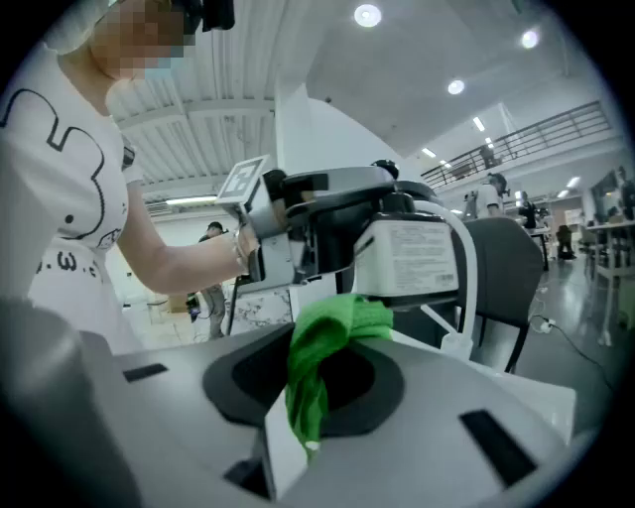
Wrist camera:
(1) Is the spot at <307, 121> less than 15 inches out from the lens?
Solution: Nope.
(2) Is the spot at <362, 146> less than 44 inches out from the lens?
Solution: Nope.
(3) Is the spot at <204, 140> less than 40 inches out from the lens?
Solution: Nope.
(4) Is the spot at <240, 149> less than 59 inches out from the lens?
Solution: Nope.
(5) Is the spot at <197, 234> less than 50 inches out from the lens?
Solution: Nope.
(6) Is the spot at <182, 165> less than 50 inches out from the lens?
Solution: Nope.
